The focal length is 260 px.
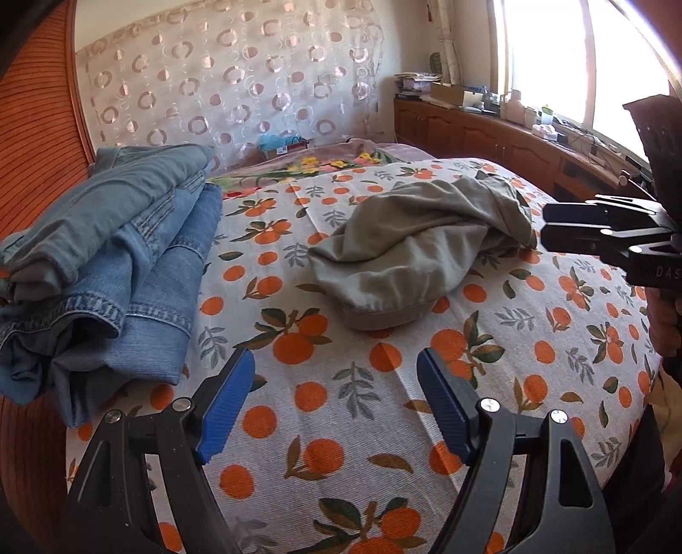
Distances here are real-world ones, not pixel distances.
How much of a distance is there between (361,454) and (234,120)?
201.6cm

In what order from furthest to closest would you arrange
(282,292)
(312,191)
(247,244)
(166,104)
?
(166,104) → (312,191) → (247,244) → (282,292)

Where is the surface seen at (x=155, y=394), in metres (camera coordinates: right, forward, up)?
(-0.124, 0.141, -0.075)

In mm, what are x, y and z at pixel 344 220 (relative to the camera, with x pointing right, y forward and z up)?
(11, 274, 70)

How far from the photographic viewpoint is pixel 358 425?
12.7 centimetres

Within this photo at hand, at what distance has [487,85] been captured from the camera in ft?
4.08

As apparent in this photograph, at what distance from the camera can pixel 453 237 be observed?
16.0cm

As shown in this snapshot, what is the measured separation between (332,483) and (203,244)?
0.21m

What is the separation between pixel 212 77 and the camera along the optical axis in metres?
1.22

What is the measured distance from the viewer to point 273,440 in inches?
4.85

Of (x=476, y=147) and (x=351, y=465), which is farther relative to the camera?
(x=476, y=147)

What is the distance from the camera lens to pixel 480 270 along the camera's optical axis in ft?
0.67

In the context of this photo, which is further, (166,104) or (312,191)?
(166,104)

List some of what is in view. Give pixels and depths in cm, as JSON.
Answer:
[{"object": "bed", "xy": [341, 427], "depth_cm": 12.8}]

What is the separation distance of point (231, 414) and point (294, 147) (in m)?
1.89

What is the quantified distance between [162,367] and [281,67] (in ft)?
6.64

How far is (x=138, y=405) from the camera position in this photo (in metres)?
0.13

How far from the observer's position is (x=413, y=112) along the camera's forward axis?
5.410 ft
